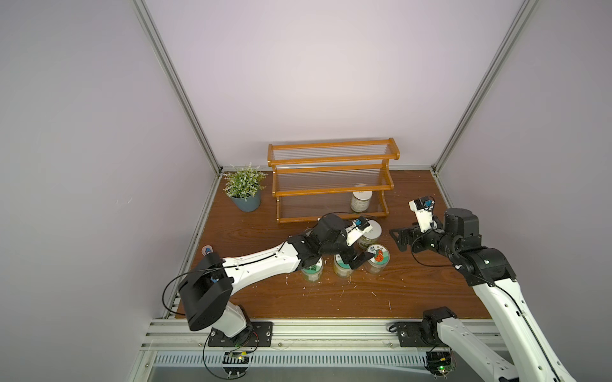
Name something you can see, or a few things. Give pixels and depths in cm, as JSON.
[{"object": "potted green plant", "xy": [244, 186], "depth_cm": 96.5}]
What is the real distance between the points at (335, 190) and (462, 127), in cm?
65.3
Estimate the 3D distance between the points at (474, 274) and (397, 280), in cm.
43.3
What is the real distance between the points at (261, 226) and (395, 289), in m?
0.597
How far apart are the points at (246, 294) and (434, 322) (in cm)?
61.3
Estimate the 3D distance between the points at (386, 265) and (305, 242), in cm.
37.9
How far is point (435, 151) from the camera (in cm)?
118.4
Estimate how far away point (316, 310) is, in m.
0.800
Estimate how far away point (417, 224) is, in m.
0.625
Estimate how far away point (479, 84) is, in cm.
91.4
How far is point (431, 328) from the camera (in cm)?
65.8
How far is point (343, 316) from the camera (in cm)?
79.4
